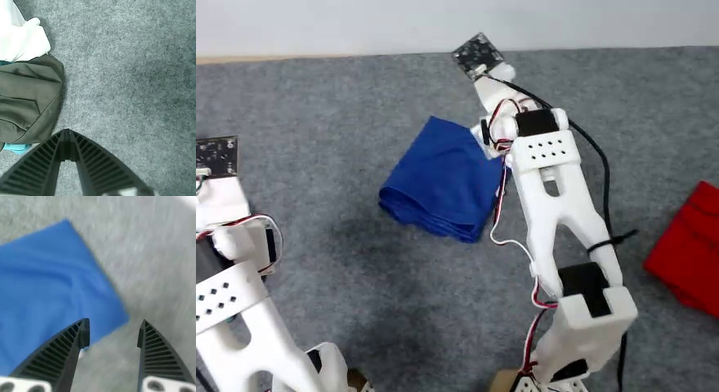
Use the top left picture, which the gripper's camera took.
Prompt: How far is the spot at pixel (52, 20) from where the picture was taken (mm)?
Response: Approximately 252 millimeters.

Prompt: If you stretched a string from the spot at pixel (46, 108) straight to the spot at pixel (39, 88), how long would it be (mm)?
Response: Approximately 25 millimeters.

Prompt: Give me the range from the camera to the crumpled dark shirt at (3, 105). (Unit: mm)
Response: Approximately 204 millimeters.

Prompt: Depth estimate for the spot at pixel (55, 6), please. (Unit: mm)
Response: Approximately 253 millimeters.

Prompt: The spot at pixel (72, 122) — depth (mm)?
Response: Approximately 247 millimeters.

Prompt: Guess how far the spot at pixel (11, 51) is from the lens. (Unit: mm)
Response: Approximately 215 millimeters.

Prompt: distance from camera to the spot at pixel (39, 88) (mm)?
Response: Approximately 221 millimeters.

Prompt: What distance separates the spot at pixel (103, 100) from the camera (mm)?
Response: Approximately 246 millimeters.

